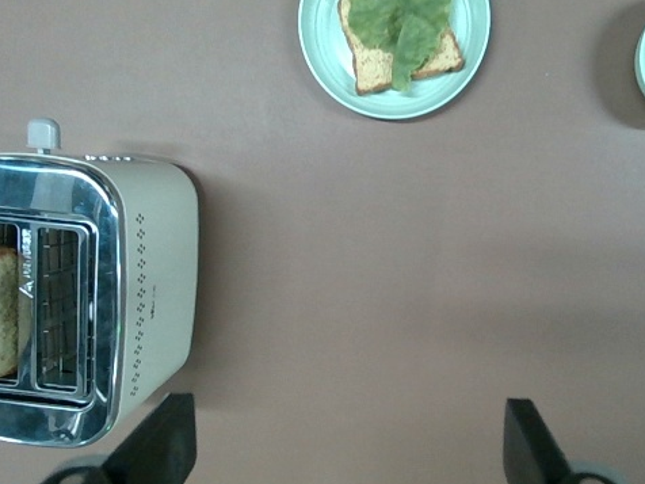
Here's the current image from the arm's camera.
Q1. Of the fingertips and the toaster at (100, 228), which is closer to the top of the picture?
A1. the toaster at (100, 228)

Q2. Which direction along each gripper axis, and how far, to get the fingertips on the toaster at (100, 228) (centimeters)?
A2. 22.2 centimeters left, 3.9 centimeters up and 26.7 centimeters forward

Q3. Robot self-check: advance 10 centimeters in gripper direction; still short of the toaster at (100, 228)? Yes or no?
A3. yes

